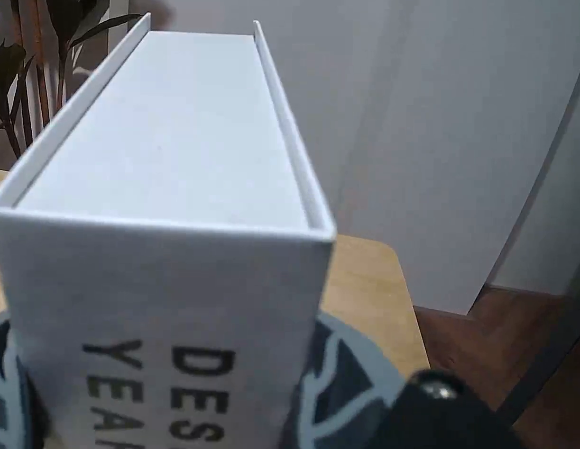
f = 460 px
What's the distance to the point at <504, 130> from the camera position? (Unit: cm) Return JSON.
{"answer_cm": 135.2}
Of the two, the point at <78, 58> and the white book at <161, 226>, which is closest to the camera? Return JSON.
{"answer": "white book at <161, 226>"}
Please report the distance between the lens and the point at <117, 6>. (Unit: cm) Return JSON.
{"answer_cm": 120.5}
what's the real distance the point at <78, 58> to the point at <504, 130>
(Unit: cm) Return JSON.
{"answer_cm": 123.3}
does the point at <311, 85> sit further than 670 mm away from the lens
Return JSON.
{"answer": true}
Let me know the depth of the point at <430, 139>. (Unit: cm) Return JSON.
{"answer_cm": 136.5}
